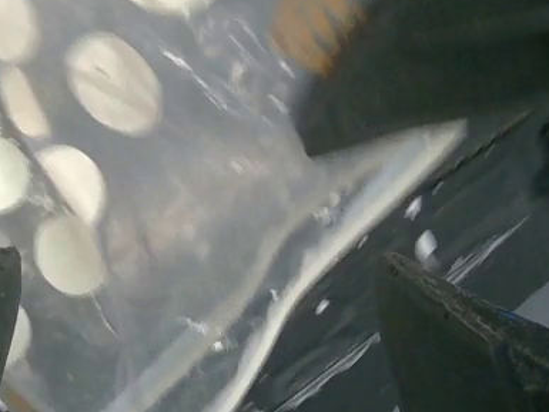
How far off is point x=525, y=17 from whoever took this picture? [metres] about 0.147 m
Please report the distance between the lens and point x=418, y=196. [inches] about 17.7 in
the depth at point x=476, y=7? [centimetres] about 14.5 cm
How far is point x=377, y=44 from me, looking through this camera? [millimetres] about 151 mm
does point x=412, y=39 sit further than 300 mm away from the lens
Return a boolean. false
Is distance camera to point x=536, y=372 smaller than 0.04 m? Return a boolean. false
